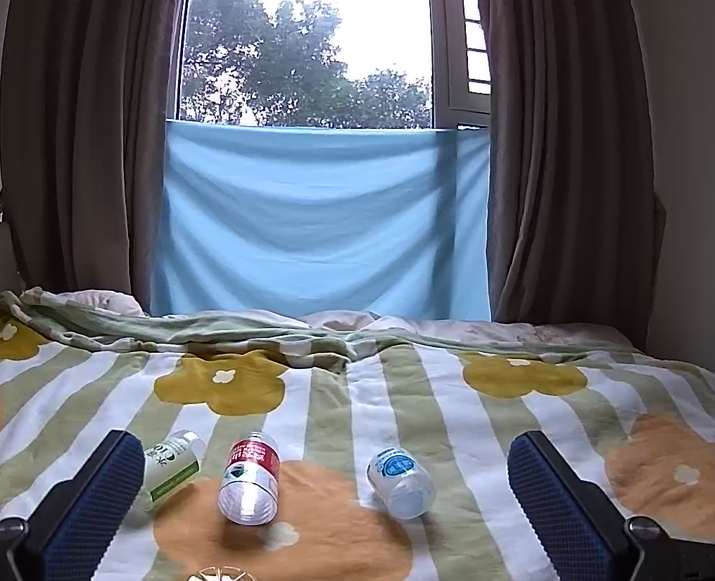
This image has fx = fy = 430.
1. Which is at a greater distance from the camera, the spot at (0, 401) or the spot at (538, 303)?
the spot at (538, 303)
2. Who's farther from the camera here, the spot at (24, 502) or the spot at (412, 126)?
the spot at (412, 126)
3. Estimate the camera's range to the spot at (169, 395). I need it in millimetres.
roughly 672mm
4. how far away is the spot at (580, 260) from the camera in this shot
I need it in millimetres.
roughly 1201mm
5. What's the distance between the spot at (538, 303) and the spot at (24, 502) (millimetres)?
roughly 1301mm
